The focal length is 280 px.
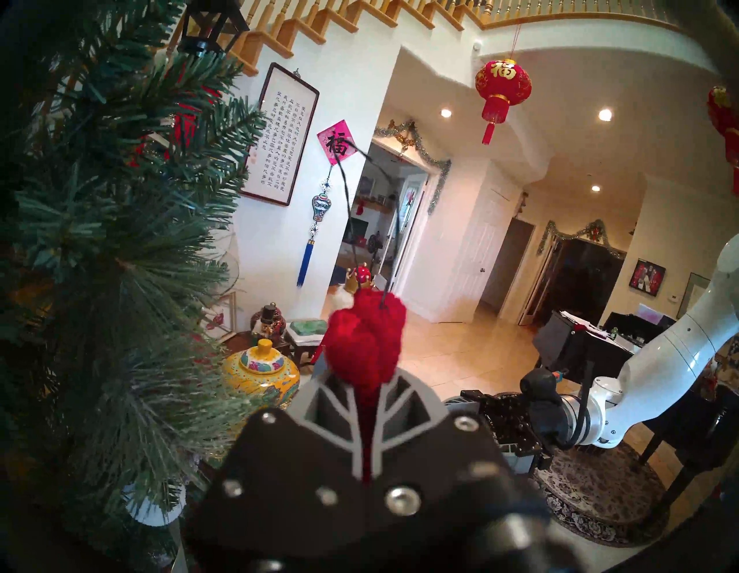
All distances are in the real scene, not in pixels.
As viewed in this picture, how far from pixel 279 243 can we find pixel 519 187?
3.808 metres

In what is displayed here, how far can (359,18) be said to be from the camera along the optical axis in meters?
1.445

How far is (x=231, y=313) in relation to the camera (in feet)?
5.070

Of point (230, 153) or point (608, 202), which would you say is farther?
point (608, 202)

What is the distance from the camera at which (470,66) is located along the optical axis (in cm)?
201.2

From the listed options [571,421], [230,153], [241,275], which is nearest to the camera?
[230,153]

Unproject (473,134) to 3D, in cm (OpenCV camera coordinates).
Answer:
(119.0, -172.7, 299.1)

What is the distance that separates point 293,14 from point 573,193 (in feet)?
15.817

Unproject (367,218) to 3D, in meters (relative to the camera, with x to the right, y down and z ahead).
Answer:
(-0.003, -1.044, 4.211)

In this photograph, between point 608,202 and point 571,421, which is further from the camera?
point 608,202

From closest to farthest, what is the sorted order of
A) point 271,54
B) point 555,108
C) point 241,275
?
point 271,54
point 241,275
point 555,108

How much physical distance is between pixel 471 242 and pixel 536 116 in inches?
66.80

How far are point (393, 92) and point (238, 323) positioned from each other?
256.6 centimetres

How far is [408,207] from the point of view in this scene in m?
4.011

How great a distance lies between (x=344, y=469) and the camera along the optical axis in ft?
0.201

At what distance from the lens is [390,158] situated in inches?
151.20

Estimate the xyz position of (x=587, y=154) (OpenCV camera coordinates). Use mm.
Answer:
(2531, -1549, 2820)

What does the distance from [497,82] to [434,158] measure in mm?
2118

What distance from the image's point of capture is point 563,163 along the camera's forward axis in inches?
131.83

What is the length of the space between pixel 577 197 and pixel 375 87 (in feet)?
14.370

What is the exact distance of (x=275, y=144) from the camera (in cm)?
147.5

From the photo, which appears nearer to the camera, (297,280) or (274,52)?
(274,52)

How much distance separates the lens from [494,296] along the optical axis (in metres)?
5.365
